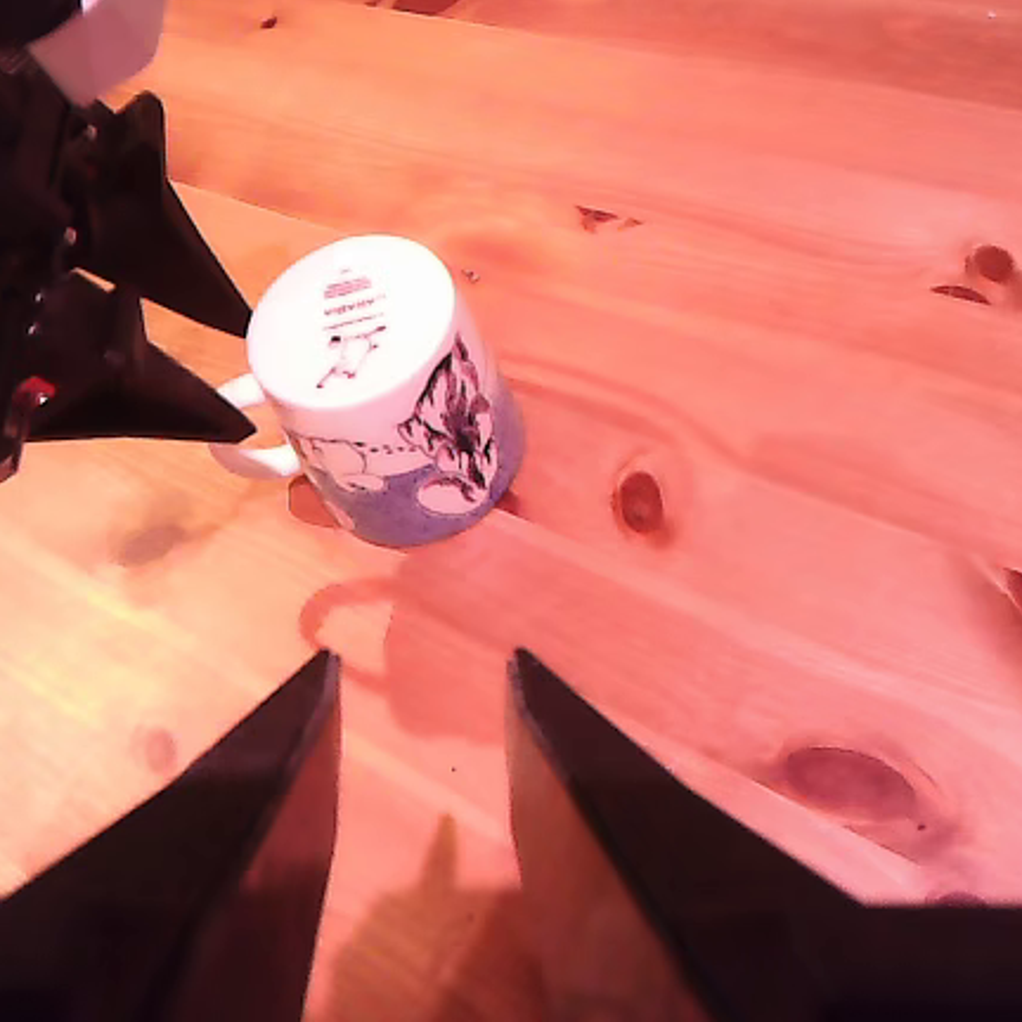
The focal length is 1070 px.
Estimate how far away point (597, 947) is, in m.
0.09
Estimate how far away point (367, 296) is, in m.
0.35
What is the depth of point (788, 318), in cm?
39.2
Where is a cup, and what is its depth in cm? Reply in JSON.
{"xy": [391, 393], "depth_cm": 32.8}
